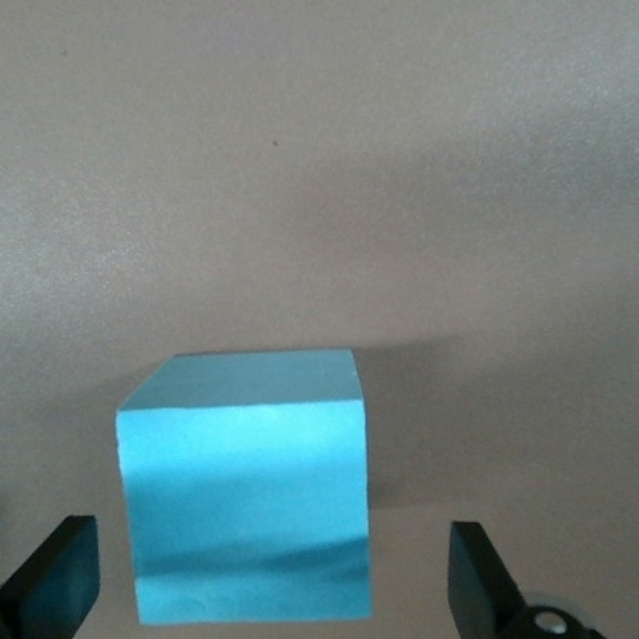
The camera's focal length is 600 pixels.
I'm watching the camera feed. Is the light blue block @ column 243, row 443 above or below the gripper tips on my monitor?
The light blue block @ column 243, row 443 appears above the gripper tips in the photo.

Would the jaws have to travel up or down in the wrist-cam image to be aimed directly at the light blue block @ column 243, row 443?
It's up.

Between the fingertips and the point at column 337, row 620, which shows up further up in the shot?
The fingertips are further up in the shot.

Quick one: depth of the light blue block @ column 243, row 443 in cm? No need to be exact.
Somewhere near 15 centimetres.

